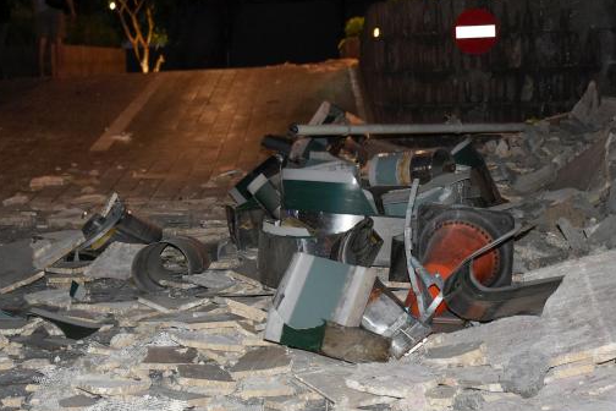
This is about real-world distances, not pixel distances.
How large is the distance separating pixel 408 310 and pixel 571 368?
0.95 m

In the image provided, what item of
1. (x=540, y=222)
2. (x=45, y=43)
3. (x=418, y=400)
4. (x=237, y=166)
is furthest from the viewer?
(x=45, y=43)

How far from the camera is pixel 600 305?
4.44 m

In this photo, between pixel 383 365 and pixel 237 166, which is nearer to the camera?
pixel 383 365

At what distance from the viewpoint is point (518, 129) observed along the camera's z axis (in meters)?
8.98

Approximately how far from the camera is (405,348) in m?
4.57

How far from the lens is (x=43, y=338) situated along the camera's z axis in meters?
5.23

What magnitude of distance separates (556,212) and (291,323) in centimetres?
230

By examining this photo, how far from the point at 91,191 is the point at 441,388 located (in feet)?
20.5

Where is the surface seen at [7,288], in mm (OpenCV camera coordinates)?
(-1658, 456, 6225)

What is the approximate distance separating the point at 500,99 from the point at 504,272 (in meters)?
6.22

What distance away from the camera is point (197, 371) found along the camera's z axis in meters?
4.45

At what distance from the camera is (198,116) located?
13525mm

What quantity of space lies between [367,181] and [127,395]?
78.3 inches

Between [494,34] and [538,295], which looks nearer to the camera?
[538,295]

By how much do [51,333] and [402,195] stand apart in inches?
72.5

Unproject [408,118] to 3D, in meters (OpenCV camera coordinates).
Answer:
(1.01, -0.88, 11.34)

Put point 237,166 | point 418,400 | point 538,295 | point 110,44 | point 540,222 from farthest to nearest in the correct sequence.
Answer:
1. point 110,44
2. point 237,166
3. point 540,222
4. point 538,295
5. point 418,400

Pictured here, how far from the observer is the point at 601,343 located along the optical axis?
160 inches

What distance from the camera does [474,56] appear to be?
435 inches

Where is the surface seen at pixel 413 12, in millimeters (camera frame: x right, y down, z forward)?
(1060, -1930, 11314)

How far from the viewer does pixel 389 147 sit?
308 inches

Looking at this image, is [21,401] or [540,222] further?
[540,222]
